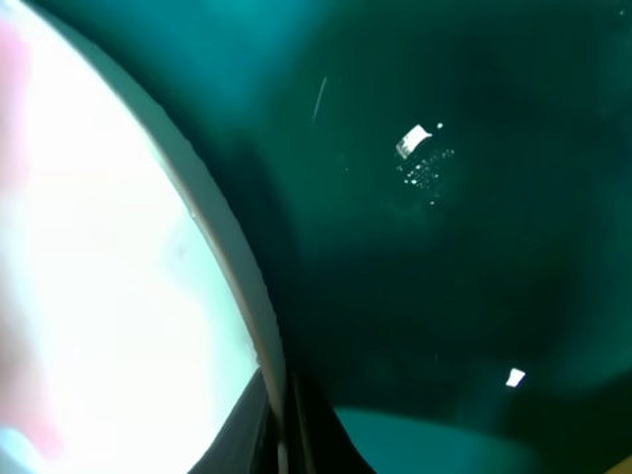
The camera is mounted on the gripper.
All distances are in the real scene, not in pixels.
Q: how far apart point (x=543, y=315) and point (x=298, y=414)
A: Somewhere around 4.7 centimeters.
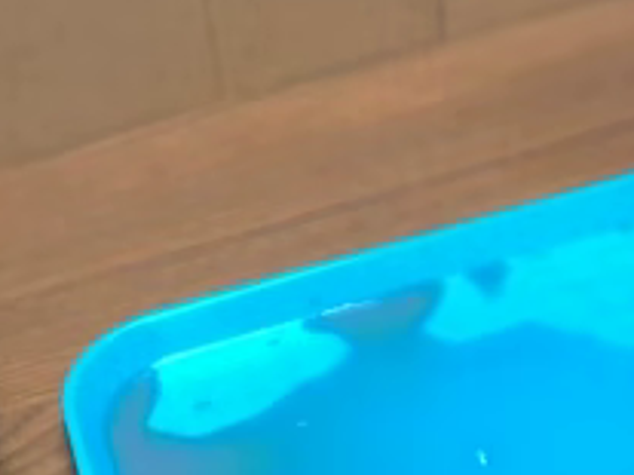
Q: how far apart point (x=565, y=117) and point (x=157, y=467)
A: Somewhere around 31.0 centimeters.
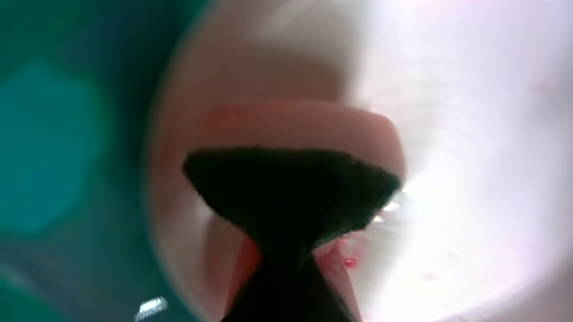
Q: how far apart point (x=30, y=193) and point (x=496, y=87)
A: Somewhere around 18.7 centimeters.
